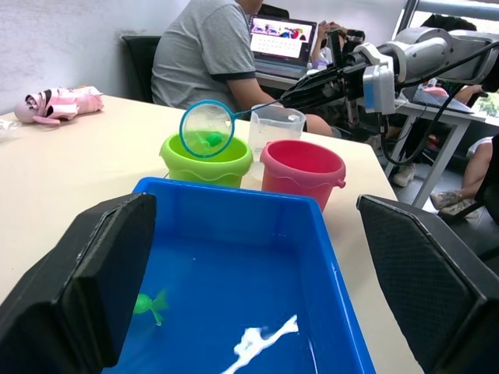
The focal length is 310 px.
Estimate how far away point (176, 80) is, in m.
0.96
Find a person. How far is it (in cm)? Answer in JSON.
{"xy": [206, 54], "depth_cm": 93.1}
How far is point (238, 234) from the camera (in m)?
0.35
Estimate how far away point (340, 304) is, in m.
0.21
